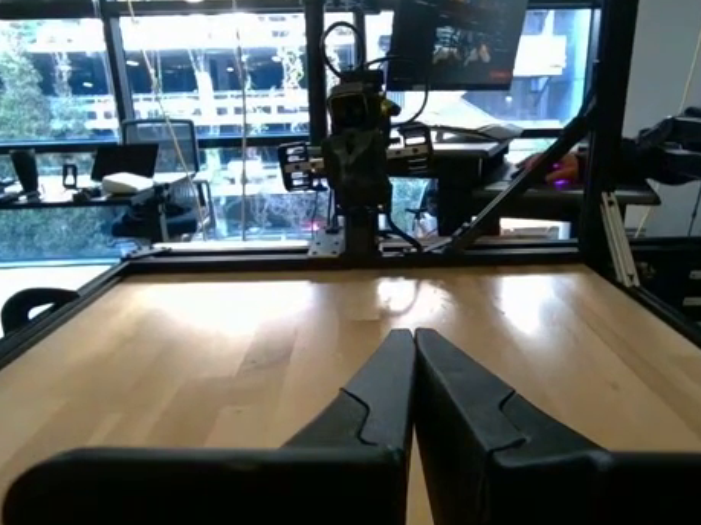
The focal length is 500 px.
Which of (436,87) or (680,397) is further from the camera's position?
(436,87)

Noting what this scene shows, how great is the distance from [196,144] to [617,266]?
3058mm

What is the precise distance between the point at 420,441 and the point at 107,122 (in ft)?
12.296

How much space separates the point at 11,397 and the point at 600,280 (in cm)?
70.6

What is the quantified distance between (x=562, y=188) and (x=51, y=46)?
11.268 ft

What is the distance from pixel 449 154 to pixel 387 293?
1.523ft

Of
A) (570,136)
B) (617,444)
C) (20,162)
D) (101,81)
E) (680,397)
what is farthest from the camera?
(101,81)

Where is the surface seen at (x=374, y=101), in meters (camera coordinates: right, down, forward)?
(0.030, -0.197, 0.605)

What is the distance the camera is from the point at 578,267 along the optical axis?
737 millimetres

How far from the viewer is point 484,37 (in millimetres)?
1232

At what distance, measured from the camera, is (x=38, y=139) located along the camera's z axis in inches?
130.42

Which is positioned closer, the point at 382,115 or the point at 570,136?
the point at 382,115

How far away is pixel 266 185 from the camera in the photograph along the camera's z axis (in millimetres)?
3493

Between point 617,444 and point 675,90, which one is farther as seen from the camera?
point 675,90

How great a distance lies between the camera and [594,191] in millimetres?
717

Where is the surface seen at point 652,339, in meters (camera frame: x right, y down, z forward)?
(0.322, 0.082, 0.511)

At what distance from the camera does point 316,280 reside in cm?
72.4

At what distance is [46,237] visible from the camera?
343.2 cm

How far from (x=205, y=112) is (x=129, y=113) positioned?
19.53 inches

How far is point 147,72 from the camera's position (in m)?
3.270

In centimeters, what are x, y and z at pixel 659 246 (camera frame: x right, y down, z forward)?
(48.5, -2.5, 75.4)

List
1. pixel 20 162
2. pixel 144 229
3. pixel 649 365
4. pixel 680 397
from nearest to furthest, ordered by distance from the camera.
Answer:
1. pixel 680 397
2. pixel 649 365
3. pixel 20 162
4. pixel 144 229

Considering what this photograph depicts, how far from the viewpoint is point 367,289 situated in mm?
683
